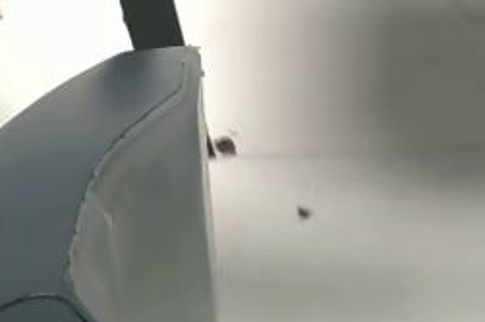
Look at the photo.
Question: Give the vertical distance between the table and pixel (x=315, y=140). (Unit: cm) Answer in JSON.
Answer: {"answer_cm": 0.0}

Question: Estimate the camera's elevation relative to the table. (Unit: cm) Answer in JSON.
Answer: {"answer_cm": 23.7}

